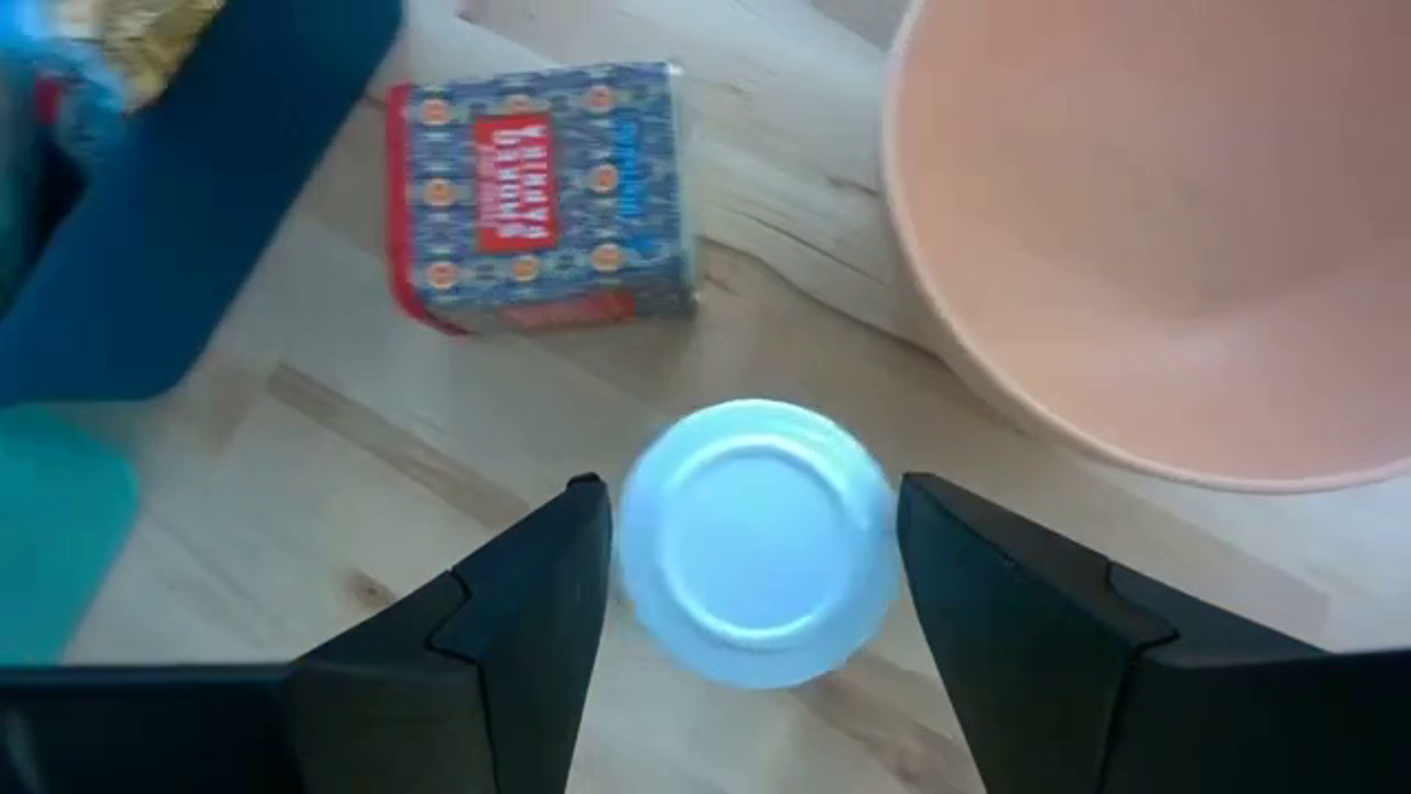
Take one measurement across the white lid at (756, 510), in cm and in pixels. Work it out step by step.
Physical size ≈ 4.4 cm
Opposite edges: (756, 400), (756, 687)
Size in pixels = 687 − 400 = 287 px
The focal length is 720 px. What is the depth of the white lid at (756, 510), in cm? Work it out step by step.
Depth = focal length × physical size ÷ size in pixels = 720 × 4.4 ÷ 287 = 11.0 cm
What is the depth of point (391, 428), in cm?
22.8
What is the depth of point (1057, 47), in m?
0.19
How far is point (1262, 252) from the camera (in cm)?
19.9
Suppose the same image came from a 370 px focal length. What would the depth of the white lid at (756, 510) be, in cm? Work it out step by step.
Depth = focal length × physical size ÷ size in pixels = 370 × 4.4 ÷ 287 = 5.7 cm
